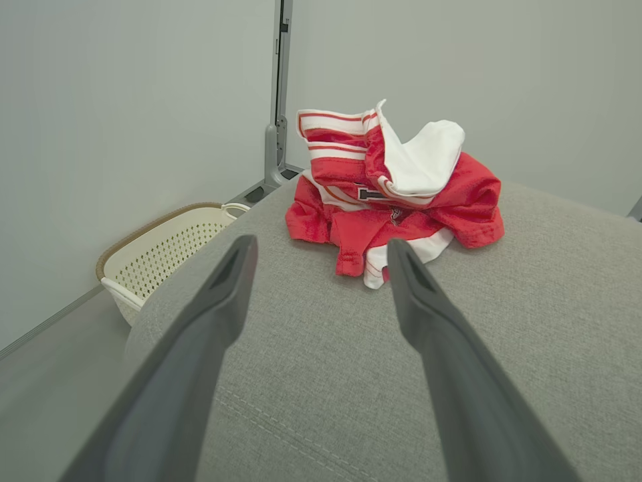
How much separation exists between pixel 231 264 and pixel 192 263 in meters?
0.256

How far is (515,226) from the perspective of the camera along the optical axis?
1.270ft

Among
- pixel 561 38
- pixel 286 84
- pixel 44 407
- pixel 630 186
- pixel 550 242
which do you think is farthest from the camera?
pixel 286 84

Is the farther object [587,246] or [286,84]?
[286,84]

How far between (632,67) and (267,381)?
90.4 cm

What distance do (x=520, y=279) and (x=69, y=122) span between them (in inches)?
23.91

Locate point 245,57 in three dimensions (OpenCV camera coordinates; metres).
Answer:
(-0.172, -0.422, 0.727)

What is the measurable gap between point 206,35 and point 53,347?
641mm

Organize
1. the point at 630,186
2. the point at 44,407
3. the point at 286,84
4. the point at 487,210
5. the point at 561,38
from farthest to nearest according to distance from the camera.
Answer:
the point at 286,84 > the point at 630,186 > the point at 561,38 > the point at 44,407 > the point at 487,210

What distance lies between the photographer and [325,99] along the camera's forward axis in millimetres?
945

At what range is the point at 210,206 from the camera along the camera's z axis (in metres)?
0.730

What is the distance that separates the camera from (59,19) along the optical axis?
0.390 meters

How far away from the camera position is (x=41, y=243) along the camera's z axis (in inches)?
18.62

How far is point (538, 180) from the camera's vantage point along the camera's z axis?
2.671ft

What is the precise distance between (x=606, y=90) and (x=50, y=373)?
3.954 ft

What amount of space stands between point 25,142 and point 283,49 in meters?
0.718

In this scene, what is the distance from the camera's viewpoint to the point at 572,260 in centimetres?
34.6

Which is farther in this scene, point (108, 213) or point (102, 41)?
point (108, 213)

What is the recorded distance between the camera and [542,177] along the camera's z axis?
80.8 centimetres

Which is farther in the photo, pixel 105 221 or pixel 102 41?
pixel 105 221

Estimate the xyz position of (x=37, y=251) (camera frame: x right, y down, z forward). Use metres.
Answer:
(-0.429, 0.016, 0.472)

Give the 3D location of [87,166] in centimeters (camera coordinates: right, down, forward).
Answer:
(-36.9, -11.8, 49.4)

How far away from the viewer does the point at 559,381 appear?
241mm
